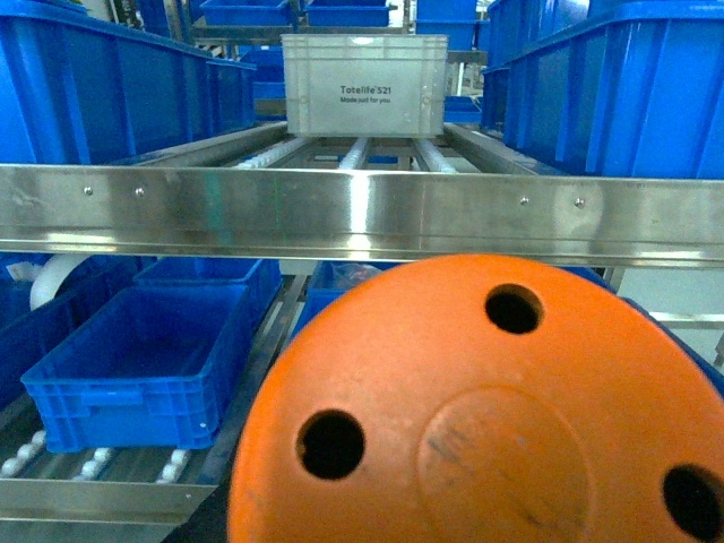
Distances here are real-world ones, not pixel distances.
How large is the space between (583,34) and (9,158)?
63.7 centimetres

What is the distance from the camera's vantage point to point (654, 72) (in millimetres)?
433

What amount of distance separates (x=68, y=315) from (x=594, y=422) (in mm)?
1315

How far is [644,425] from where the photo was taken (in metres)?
0.067

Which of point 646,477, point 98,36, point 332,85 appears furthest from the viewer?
point 332,85

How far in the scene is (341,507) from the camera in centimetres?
6.4

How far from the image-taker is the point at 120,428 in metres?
0.814

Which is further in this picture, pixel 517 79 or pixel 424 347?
pixel 517 79

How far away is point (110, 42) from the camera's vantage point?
55.0 cm

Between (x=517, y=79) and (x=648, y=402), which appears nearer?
(x=648, y=402)

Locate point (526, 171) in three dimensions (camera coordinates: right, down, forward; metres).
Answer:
(0.178, -0.127, 0.520)

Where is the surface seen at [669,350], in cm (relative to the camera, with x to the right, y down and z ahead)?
(4.9, 1.1, 7.5)

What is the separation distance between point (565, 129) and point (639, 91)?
0.133m

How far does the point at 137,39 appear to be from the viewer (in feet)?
1.947

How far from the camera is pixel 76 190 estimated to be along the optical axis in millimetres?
475

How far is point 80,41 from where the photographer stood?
499 mm

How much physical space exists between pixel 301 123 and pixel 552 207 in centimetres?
76.9
